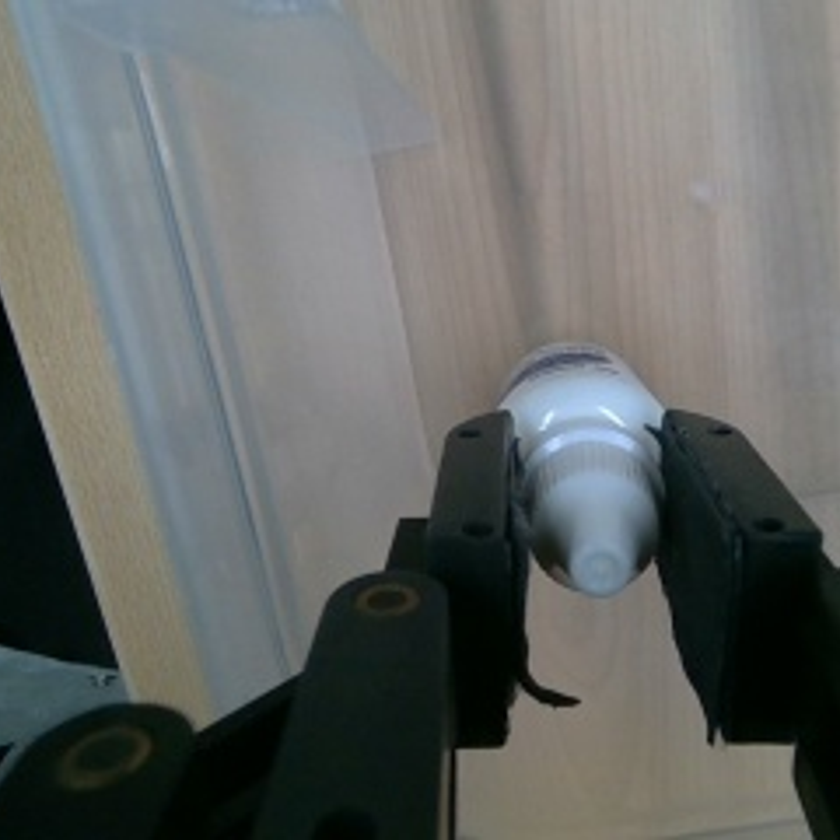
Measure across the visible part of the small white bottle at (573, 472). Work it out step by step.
Physical span ~ 1.8 cm
Edges: (526, 483), (659, 453)
Span in the image = sqrt((659 - 526)**2 + (483 - 453)**2) = 136 px
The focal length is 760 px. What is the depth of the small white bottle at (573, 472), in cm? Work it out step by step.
Distance from the camera = focal length * physical span / span in the image = 760 * 1.8 / 136 = 10.1 cm
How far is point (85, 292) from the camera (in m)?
0.168
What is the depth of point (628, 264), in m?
0.164
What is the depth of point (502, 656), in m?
0.077
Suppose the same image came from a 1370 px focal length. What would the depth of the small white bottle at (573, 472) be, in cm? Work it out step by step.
Distance from the camera = focal length * physical span / span in the image = 1370 * 1.8 / 136 = 18.1 cm
